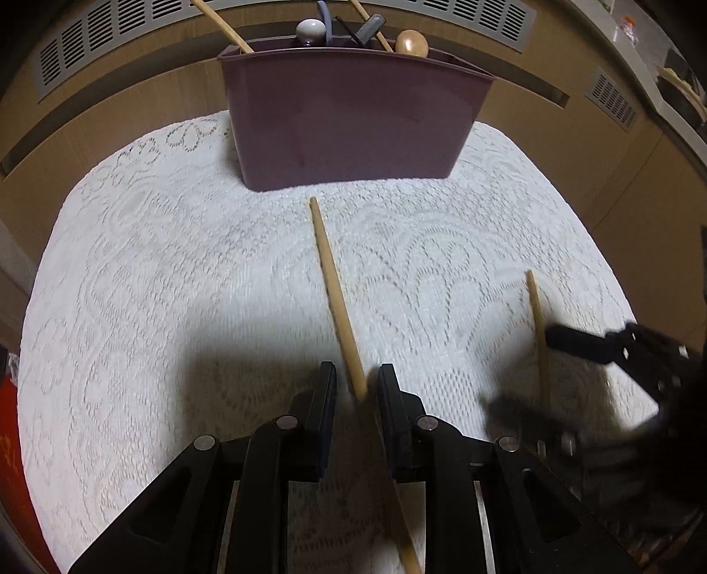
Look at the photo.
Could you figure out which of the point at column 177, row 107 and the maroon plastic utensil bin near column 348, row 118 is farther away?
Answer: the point at column 177, row 107
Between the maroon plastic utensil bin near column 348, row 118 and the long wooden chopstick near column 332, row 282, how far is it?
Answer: about 10.7 cm
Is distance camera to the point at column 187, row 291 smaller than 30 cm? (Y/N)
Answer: Y
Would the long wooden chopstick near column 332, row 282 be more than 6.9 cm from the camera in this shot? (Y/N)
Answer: Y
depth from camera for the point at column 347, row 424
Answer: about 11.4 cm
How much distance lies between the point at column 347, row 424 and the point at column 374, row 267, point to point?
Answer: about 8.7 cm
